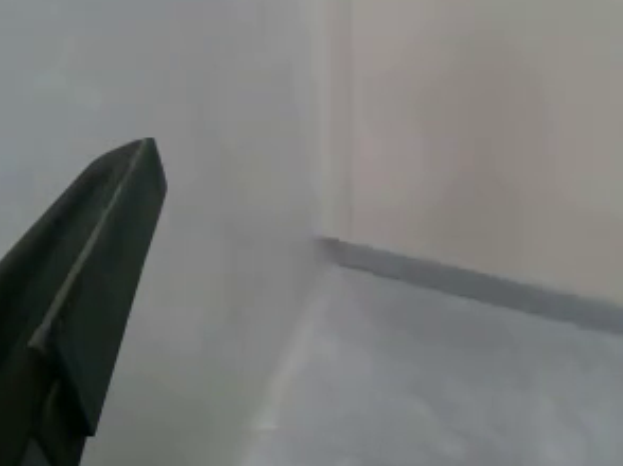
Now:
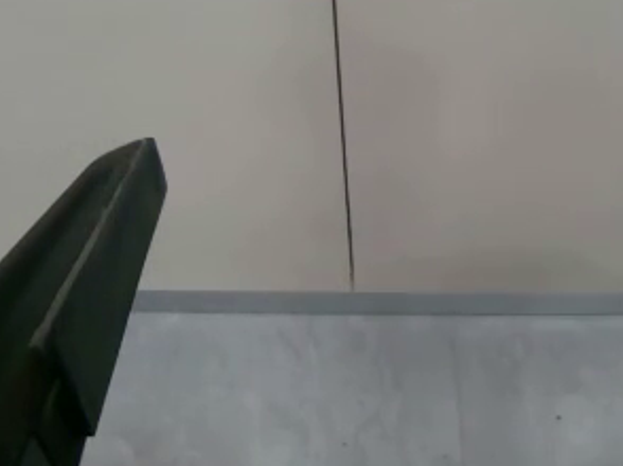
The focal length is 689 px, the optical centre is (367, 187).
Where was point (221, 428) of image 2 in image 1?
[514, 418]
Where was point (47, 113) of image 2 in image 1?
[477, 97]
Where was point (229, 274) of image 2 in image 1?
[560, 276]
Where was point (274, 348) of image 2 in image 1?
[562, 355]
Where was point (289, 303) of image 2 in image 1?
[578, 317]
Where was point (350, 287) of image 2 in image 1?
out of view
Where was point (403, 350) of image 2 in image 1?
out of view
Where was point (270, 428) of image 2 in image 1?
[561, 429]
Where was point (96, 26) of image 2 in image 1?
[568, 30]
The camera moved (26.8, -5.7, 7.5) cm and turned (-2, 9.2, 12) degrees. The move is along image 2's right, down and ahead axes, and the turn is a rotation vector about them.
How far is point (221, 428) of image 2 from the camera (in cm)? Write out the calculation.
Match in image 1: (514, 418)
Lens distortion: small
Corrected for the turn = (514, 418) rotated by (2, -9.2, -12) degrees = (442, 363)
Shift in x = 442 - 221 = 221 px
Pixels from centre = 442 - 367 = 75 px
Depth = (focal length · move right - pixels from centre · move ahead) / shift = (689 · 26.8 - 75 · 7.5) / 221 = (18465.2 - 562.5) / 221 = 17902.7 / 221 = 81.0 cm
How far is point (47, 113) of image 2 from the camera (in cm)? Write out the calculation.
Match in image 1: (477, 97)
Lens distortion: small
Corrected for the turn = (477, 97) rotated by (2, -9.2, -12) degrees = (343, 64)
Shift in x = 343 - 47 = 296 px
Pixels from centre = 343 - 367 = -24 px
Depth = (focal length · move right - pixels from centre · move ahead) / shift = (689 · 26.8 - (-24) · 7.5) / 296 = (18465.2 - (-180)) / 296 = 18645.2 / 296 = 63.0 cm
